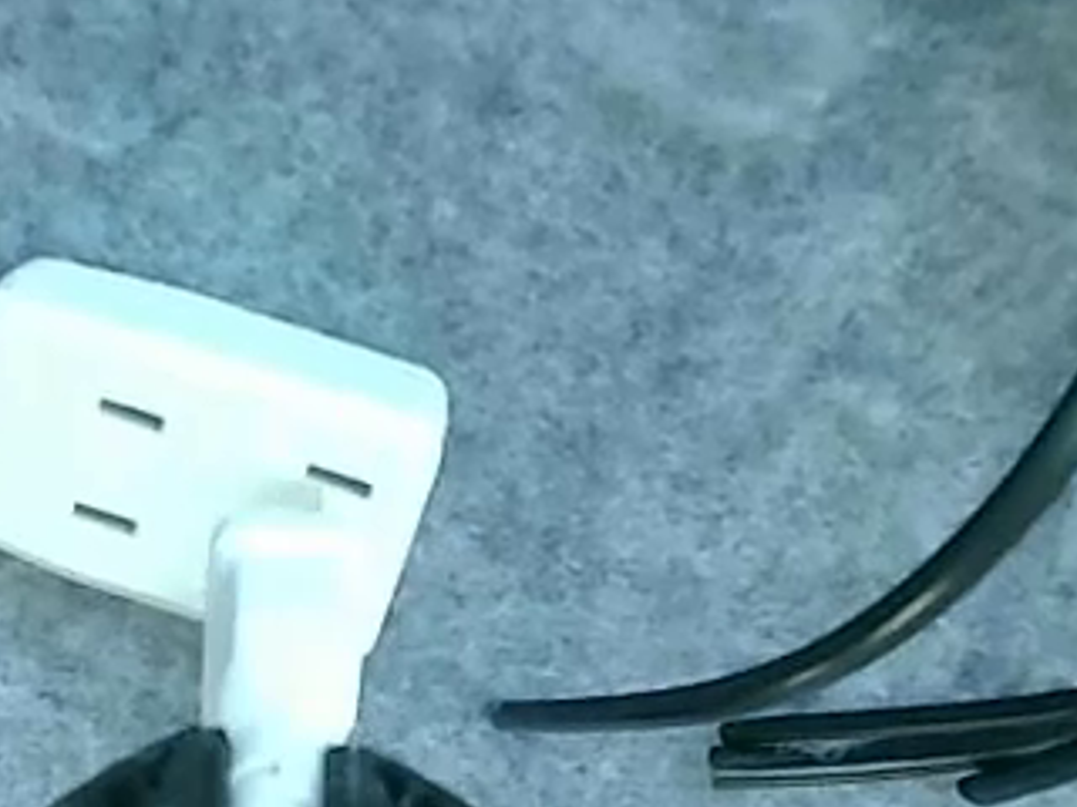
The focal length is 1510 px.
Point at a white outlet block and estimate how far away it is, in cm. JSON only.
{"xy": [122, 411], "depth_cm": 15.4}
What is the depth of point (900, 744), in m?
0.187
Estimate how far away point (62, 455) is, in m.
0.156
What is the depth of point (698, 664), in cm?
18.4
